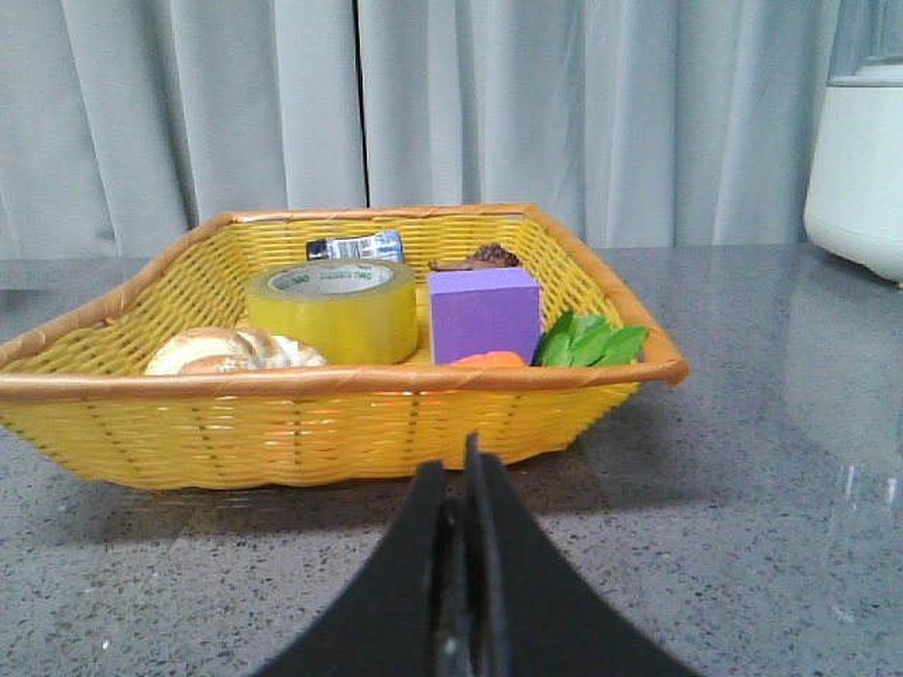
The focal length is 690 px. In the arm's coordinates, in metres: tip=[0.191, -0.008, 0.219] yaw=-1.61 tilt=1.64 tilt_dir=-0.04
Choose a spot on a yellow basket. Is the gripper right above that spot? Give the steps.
Yellow basket: at (320, 423)
Where the gripper would land: below the picture
Gap right in the picture: about -0.057 m
Gap up in the picture: about 0.148 m
Picture right, in the arm's axes = (cos(yaw), sin(yaw)) = (cos(-1.61), sin(-1.61)) = (-0.039, -0.999)
Picture up, in the arm's axes = (-sin(yaw), cos(yaw)) = (0.999, -0.039)
Move = gap right * picture right + gap up * picture up = -0.057 * (-0.039, -0.999) + 0.148 * (0.999, -0.039) = (0.150, 0.051) m
New position = tip + move = (0.191, -0.008) + (0.150, 0.051) = (0.341, 0.043) m
Length of the move = sqrt(0.150^2 + 0.051^2) = 0.158 m
Lined up (within 0.02 m)? 0.158 >= 0.02, so no
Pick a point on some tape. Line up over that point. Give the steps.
Tape: at (346, 306)
Where the gripper would land: below the picture
Gap right in the picture: about -0.069 m
Gap up in the picture: about 0.298 m
Picture right, in the arm's axes = (cos(yaw), sin(yaw)) = (cos(-1.61), sin(-1.61)) = (-0.039, -0.999)
Picture up, in the arm's axes = (-sin(yaw), cos(yaw)) = (0.999, -0.039)
Move = gap right * picture right + gap up * picture up = -0.069 * (-0.039, -0.999) + 0.298 * (0.999, -0.039) = (0.300, 0.057) m
New position = tip + move = (0.191, -0.008) + (0.300, 0.057) = (0.491, 0.049) m
Length of the move = sqrt(0.300^2 + 0.057^2) = 0.305 m
Lined up before moving (within 0.02 m)? 0.305 >= 0.02, so no
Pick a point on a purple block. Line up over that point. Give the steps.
Purple block: at (484, 310)
Where the gripper would land: below the picture
Gap right in the picture: about 0.013 m
Gap up in the picture: about 0.258 m
Picture right, in the arm's axes = (cos(yaw), sin(yaw)) = (cos(-1.61), sin(-1.61)) = (-0.039, -0.999)
Picture up, in the arm's axes = (-sin(yaw), cos(yaw)) = (0.999, -0.039)
Move = gap right * picture right + gap up * picture up = 0.013 * (-0.039, -0.999) + 0.258 * (0.999, -0.039) = (0.257, -0.023) m
New position = tip + move = (0.191, -0.008) + (0.257, -0.023) = (0.448, -0.031) m
Length of the move = sqrt(0.257^2 + (-0.023)^2) = 0.258 m
Lined up before moving (within 0.02 m)? 0.258 >= 0.02, so no
